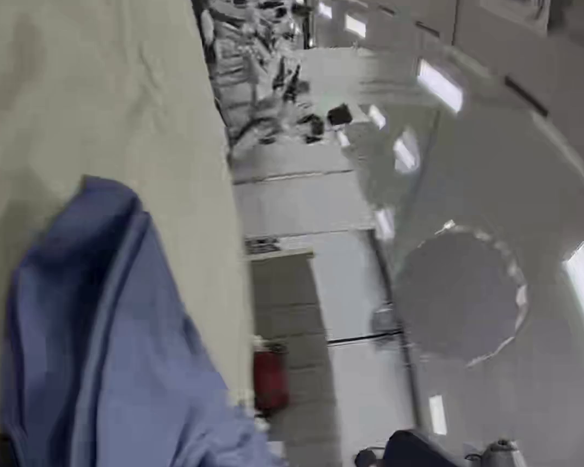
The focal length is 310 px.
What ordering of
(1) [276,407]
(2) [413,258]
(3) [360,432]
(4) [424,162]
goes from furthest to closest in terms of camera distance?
(4) [424,162] > (3) [360,432] > (2) [413,258] > (1) [276,407]

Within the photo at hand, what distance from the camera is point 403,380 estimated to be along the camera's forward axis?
637.9cm

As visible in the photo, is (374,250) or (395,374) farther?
(374,250)

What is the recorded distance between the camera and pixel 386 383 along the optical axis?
20.771ft

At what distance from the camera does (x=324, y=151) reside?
432.1 cm

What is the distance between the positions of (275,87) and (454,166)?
553.4 centimetres

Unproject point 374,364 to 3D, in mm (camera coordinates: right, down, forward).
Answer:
(2005, 2911, 6606)

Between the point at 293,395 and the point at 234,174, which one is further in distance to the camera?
the point at 234,174

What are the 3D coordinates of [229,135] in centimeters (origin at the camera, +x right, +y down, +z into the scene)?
(-57.8, -97.7, 294.1)

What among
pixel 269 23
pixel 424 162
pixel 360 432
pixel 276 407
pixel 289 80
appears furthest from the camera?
pixel 424 162

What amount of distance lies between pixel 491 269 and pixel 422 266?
462 millimetres

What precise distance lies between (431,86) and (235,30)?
119.98 inches

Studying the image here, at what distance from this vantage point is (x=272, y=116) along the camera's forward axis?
8.991ft

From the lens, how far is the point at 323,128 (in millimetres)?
2762

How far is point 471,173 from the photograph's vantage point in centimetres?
610.5

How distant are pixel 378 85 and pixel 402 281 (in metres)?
5.516

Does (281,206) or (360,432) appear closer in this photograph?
(281,206)

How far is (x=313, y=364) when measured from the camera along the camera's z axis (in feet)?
4.224

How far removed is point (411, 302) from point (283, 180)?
2466 mm

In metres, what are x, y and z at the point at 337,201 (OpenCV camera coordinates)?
(0.542, -0.378, 3.652)

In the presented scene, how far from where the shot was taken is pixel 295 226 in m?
3.367

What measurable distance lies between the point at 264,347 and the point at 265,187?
2.788 metres

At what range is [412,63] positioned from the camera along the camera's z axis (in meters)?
5.802
